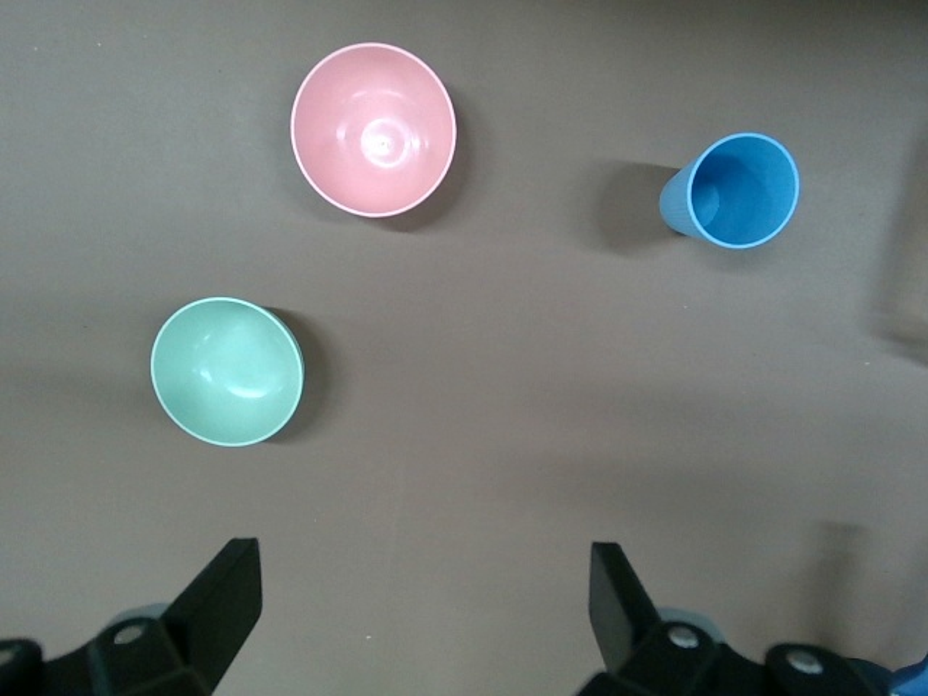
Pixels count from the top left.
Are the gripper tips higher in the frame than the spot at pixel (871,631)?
Yes.

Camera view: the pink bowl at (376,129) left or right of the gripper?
Left.

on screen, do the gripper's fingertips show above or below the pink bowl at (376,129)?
Below.

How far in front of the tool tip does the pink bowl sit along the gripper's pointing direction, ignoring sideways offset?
Around 361 millimeters.

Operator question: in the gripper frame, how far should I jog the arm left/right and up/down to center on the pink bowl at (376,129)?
Left 67 millimeters and up 215 millimeters.

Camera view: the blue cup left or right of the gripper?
Right.

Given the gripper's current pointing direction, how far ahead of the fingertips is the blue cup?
Around 333 millimeters.

